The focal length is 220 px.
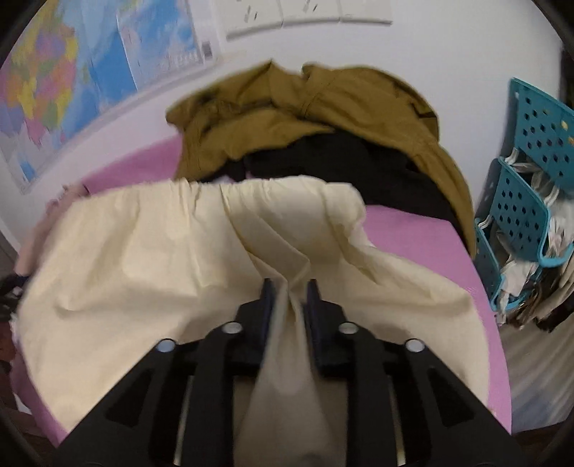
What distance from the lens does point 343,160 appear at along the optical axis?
0.586 feet

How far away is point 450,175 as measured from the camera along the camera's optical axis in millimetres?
168

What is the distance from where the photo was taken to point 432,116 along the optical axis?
21.9cm

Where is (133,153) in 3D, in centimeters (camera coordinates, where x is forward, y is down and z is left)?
(34.5, -16.4, 31.1)

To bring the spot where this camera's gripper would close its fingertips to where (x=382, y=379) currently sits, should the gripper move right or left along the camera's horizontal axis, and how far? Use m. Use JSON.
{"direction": "right", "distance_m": 0.025}

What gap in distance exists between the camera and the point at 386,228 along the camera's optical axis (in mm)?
174

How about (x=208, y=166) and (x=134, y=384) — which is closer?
(x=134, y=384)

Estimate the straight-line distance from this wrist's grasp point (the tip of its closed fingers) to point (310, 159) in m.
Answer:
0.120

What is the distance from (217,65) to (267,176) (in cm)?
22.9

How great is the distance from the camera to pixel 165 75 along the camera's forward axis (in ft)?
0.814

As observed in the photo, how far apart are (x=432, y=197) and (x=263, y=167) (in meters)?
0.166

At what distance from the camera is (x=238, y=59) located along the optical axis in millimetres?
249

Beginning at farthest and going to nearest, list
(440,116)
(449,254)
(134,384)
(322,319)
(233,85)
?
1. (440,116)
2. (233,85)
3. (449,254)
4. (322,319)
5. (134,384)

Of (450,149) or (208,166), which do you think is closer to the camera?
(208,166)

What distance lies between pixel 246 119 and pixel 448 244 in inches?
9.59

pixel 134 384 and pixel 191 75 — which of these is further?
pixel 191 75

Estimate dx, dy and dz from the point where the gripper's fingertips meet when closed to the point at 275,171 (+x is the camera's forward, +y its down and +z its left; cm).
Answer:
(7.0, -9.6, 1.1)

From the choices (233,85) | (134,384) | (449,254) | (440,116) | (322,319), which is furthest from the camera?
(440,116)

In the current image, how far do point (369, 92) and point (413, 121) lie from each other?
0.169ft

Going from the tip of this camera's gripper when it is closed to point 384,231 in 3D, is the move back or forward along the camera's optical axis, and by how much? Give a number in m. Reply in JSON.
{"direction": "forward", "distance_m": 0.043}

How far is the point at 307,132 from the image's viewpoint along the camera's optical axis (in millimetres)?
185

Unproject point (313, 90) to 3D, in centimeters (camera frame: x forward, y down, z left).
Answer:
(17.8, -13.9, -2.6)

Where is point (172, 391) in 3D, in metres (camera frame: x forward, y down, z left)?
(0.046, 0.046, 0.034)

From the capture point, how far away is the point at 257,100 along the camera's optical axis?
23.4cm

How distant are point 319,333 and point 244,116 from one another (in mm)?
242

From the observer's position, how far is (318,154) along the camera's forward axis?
18.5 cm

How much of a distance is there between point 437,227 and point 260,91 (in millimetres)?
247
